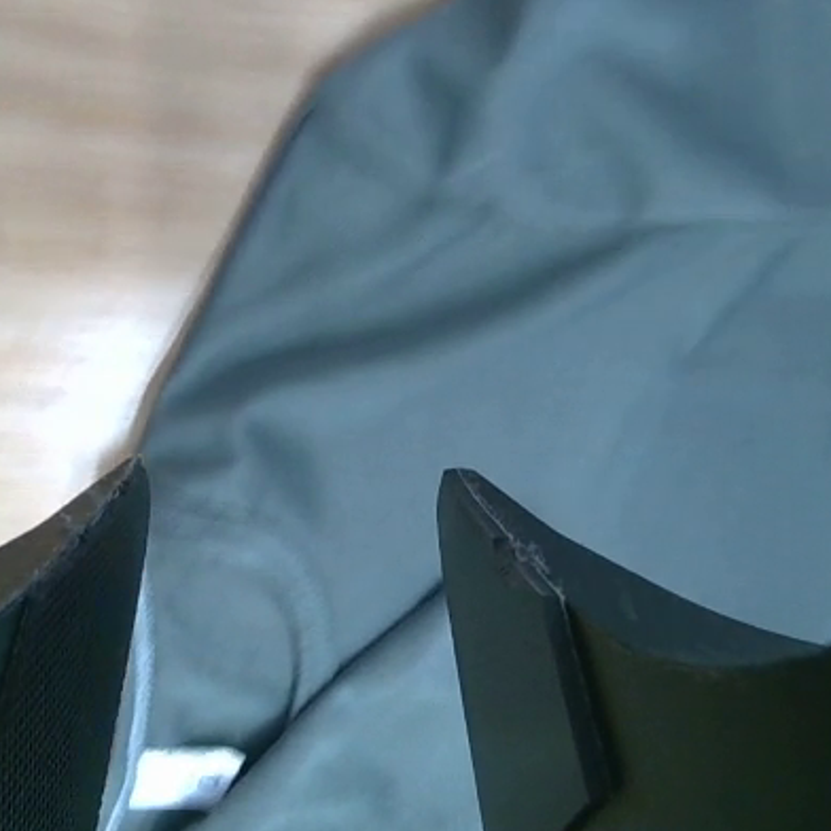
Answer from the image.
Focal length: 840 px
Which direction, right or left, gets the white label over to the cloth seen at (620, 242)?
right
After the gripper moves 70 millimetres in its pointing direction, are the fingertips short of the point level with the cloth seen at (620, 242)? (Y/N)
Y.
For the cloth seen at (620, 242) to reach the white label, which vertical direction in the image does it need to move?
down
